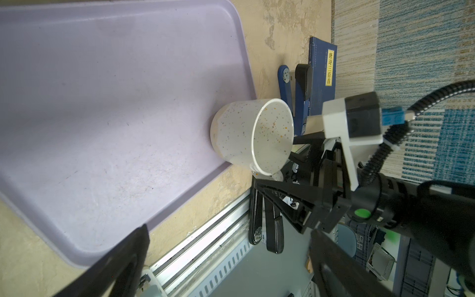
is the speckled white cup more right than the gripper fingers
Answer yes or no. Yes
how far ahead along the gripper direction is the speckled white cup
Answer in millimetres. A rough figure will do. Answer in a sentence. Only counting the approach direction, the speckled white cup is forward of the fingertip plane by 108mm.
